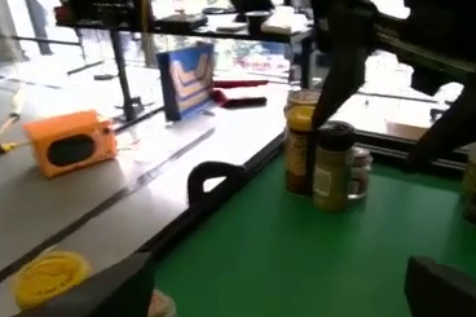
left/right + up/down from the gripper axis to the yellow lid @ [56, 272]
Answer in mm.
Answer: left: 138, down: 87
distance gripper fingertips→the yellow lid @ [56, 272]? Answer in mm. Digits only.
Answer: 223
